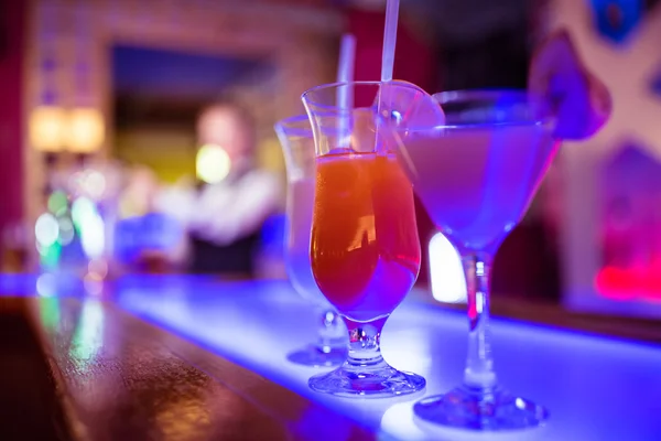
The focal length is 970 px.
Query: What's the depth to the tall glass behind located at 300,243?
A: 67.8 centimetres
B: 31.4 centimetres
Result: A
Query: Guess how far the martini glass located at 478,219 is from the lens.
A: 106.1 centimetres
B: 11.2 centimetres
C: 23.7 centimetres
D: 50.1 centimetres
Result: D
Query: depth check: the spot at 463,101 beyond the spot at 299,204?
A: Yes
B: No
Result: B
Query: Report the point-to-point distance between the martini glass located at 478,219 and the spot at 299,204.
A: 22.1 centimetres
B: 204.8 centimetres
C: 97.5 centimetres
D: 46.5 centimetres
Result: A
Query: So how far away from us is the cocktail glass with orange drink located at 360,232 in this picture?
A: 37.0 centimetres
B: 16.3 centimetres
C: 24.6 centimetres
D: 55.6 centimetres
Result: D
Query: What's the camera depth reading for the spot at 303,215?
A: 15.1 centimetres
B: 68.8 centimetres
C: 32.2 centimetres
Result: B
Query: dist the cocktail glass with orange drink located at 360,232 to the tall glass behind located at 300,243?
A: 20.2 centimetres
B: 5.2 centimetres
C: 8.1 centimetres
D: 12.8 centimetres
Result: D
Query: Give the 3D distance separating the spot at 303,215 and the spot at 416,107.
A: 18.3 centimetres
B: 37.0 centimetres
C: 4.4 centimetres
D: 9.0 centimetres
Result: A
